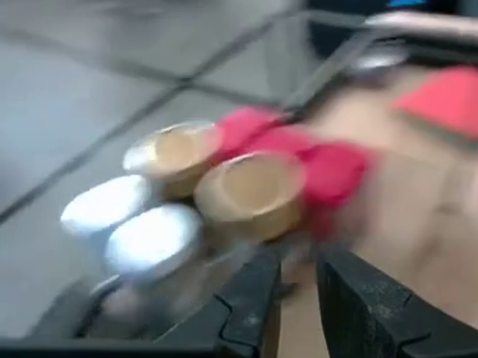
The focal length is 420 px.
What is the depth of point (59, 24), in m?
3.621
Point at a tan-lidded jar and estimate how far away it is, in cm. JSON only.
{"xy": [248, 191], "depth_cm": 25.9}
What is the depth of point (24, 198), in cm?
191.3
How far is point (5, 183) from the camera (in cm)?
203.0
